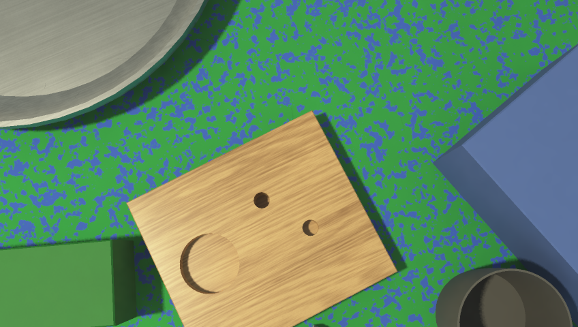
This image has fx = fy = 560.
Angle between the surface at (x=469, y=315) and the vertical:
90°
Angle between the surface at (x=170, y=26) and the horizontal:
28°
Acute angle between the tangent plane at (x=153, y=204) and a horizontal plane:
0°
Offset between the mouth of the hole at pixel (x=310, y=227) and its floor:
0.009 m
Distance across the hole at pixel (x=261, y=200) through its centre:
0.010 m
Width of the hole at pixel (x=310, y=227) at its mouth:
0.010 m
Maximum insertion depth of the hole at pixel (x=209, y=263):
0.008 m
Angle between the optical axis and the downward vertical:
9°
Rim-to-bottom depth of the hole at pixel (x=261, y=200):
0.018 m
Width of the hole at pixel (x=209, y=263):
0.035 m
